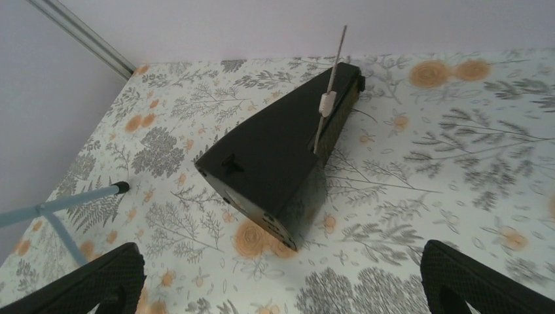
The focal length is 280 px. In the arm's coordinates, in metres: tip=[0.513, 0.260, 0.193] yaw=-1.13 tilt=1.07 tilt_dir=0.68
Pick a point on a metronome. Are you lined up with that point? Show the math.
Metronome: pixel (260, 166)
Where the gripper would land if it went straight down: (373, 307)
Gap right in the picture ≈ -0.061 m
Gap up in the picture ≈ 0.100 m
Picture right, in the arm's axes = (cos(yaw), sin(yaw)) = (cos(-1.13), sin(-1.13)) = (0.427, -0.904)
Picture up, in the arm's axes = (-sin(yaw), cos(yaw)) = (0.904, 0.427)
Move = gap right * picture right + gap up * picture up = -0.061 * (0.427, -0.904) + 0.100 * (0.904, 0.427) = (0.064, 0.098) m
Target = tip + move = (0.513, 0.260) + (0.064, 0.098) = (0.577, 0.358) m
Length of the move = sqrt(0.064^2 + 0.098^2) = 0.117 m
Lined up (within 0.02 m)? 0.117 >= 0.02, so no
